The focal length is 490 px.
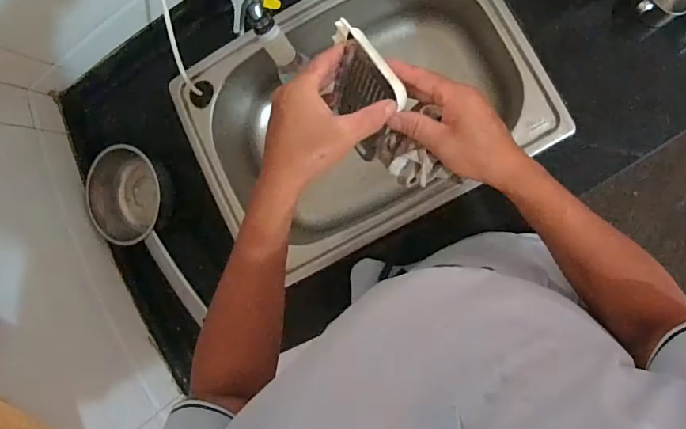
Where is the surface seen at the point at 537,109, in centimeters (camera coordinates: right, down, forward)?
(26.6, -14.3, 61.7)

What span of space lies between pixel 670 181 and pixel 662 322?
104.5 centimetres

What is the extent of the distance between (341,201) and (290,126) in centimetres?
43.9

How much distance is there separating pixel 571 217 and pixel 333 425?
10.24 inches

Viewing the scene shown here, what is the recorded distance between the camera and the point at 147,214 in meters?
0.720

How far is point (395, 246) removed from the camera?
0.742m

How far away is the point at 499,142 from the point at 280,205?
0.196 metres

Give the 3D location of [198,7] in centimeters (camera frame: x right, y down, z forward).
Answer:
(-23.4, -30.7, 67.8)

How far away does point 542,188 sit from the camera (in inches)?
15.32

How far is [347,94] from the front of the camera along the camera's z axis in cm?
50.6

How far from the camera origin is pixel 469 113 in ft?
1.302

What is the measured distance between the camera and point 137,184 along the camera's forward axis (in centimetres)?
72.3

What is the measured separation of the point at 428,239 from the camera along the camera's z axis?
72.5 cm

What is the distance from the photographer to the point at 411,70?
0.428 meters

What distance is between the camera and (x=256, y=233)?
41.0cm

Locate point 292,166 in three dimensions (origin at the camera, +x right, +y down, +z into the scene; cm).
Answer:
(-4.3, -4.0, 40.8)
